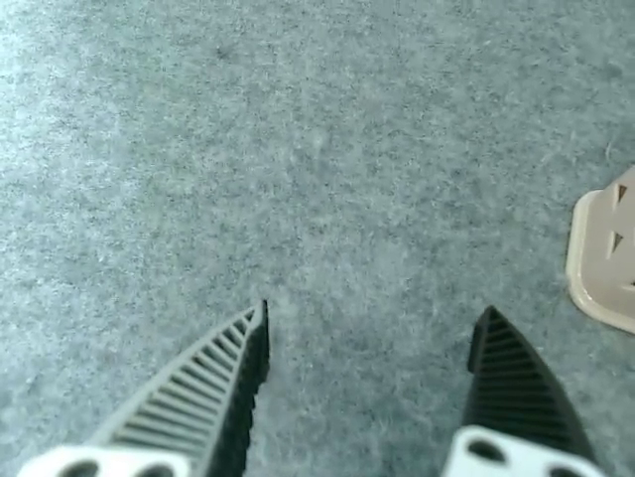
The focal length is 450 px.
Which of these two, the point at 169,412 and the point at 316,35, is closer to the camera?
the point at 169,412

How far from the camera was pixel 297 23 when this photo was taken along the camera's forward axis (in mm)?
227

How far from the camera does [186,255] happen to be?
17.7 centimetres

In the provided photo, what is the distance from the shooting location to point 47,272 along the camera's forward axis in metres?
0.170

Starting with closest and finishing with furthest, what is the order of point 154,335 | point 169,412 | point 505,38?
point 169,412, point 154,335, point 505,38

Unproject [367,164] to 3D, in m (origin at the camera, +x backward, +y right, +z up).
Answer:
(-0.201, 0.027, 0.031)

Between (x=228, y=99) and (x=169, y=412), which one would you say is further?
(x=228, y=99)

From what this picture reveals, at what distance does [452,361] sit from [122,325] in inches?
4.88

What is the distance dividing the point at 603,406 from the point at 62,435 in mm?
195

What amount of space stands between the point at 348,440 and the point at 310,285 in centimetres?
5.7

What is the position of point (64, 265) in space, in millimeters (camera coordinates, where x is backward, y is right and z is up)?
(-171, -92, -12)

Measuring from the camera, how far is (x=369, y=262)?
0.184 meters

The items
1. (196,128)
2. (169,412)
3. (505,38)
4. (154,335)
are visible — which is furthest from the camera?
(505,38)

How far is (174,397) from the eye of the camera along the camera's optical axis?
0.089 metres

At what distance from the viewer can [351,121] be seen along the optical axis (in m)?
0.209

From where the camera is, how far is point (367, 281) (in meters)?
0.180

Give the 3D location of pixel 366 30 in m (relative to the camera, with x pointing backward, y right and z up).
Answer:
(-0.231, 0.030, 0.104)

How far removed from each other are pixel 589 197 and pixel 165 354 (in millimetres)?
190

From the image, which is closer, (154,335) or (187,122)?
(154,335)

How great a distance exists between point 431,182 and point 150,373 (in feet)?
0.453

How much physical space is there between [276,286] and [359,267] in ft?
0.113

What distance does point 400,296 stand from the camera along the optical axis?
0.180 meters

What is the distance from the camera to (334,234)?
18.7cm
